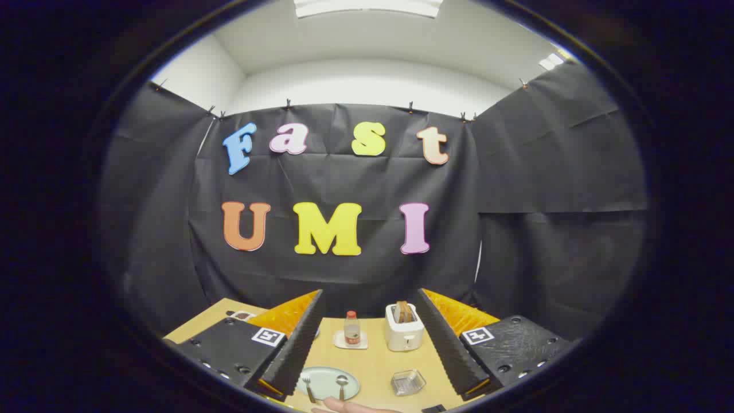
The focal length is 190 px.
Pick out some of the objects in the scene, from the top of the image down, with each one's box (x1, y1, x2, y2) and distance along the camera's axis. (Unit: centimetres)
1. yellow letter: [352, 122, 386, 156]; 101.1 cm
2. blue letter: [223, 122, 256, 175]; 91.6 cm
3. pink letter: [270, 123, 308, 155]; 95.7 cm
4. orange letter: [416, 127, 449, 165]; 104.2 cm
5. yellow letter: [293, 202, 362, 256]; 92.5 cm
6. orange letter: [222, 202, 271, 251]; 84.5 cm
7. pink letter: [399, 203, 430, 254]; 96.0 cm
8. bread slice: [396, 301, 415, 324]; 55.7 cm
9. white toaster: [385, 304, 424, 352]; 46.2 cm
10. bottle with red cap: [344, 310, 360, 345]; 50.1 cm

